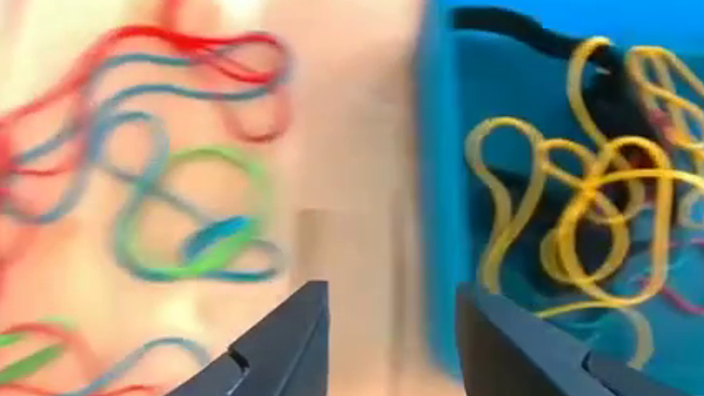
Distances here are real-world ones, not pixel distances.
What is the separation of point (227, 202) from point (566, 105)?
172 mm

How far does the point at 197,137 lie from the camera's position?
240 millimetres

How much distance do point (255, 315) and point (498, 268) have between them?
105 millimetres

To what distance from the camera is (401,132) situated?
0.256m

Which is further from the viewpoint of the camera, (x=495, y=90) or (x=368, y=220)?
(x=495, y=90)

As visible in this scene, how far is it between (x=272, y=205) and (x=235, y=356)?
0.545ft

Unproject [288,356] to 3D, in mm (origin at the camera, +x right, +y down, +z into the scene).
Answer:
(-8, 21, 71)

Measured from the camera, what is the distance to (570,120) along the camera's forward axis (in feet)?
0.879

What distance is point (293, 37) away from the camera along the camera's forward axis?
262 mm

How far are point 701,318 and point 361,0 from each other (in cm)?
22.3

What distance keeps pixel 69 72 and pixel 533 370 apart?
23.7 centimetres

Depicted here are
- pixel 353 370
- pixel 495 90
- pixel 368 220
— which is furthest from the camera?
pixel 495 90

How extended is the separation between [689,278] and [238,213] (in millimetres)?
212

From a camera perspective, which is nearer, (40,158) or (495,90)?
(40,158)

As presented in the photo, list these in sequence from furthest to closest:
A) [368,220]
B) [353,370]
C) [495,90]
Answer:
1. [495,90]
2. [368,220]
3. [353,370]

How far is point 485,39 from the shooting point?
0.906 feet

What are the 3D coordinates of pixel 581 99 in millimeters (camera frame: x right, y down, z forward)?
(107, -46, 254)

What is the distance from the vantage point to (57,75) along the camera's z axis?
0.238m

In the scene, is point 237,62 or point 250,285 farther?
point 237,62

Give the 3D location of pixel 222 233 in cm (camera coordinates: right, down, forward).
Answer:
(-5.5, 1.5, 22.8)

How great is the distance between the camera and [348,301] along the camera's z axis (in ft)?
0.748

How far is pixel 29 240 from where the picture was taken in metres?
0.215

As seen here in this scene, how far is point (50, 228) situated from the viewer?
21.8 centimetres
